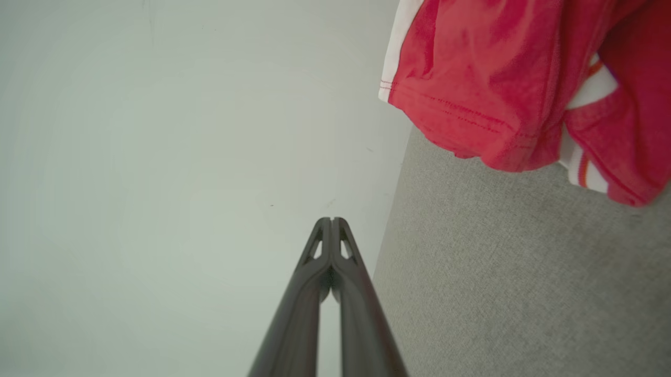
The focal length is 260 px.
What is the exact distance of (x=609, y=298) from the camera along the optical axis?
0.391ft

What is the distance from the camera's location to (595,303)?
0.410 feet

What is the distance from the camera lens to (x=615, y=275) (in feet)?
0.388

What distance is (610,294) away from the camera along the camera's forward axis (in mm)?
119

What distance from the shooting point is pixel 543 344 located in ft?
0.485

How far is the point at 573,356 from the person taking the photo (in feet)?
0.431
